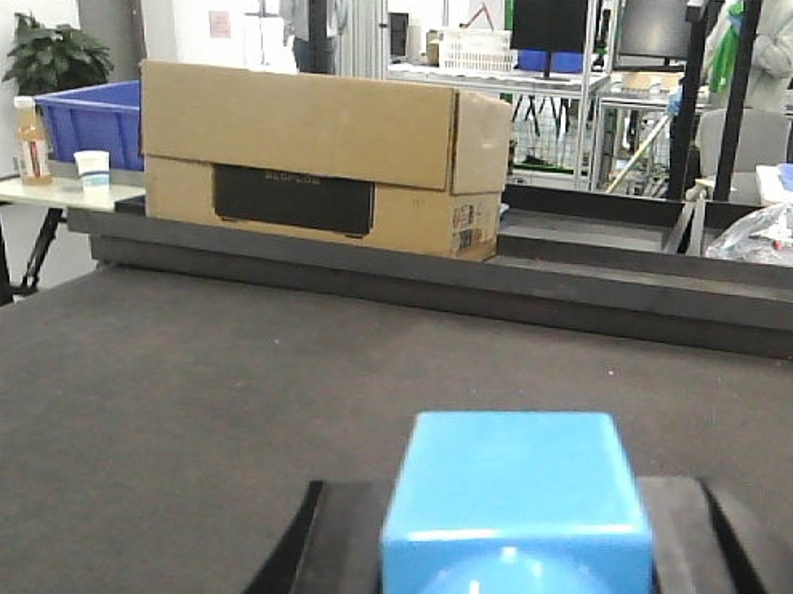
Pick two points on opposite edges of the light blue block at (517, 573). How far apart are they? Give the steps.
Real span ≈ 2.9 cm
Edges: (383, 573), (651, 573)
Span in pixels = 651 - 383 = 268 px
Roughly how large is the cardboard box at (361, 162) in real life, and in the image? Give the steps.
Real span ≈ 49.8 cm
Edges: (145, 141), (504, 177)
Span in pixels = √((504 - 145)² + (177 - 141)²) = 361 px
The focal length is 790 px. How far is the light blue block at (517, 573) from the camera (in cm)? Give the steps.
Depth = focal length × real span / span in pixels = 790 × 2.9 / 268 = 8.5 cm
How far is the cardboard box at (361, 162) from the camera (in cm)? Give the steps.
Depth = focal length × real span / span in pixels = 790 × 49.8 / 361 = 109.0 cm
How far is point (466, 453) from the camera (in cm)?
10.4
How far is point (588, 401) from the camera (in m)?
0.826
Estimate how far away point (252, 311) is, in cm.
102.3
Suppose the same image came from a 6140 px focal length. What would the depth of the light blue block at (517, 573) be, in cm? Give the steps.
Depth = focal length × real span / span in pixels = 6140 × 2.9 / 268 = 66.4 cm
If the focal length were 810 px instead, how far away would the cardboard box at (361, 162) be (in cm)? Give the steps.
Depth = focal length × real span / span in pixels = 810 × 49.8 / 361 = 111.7 cm
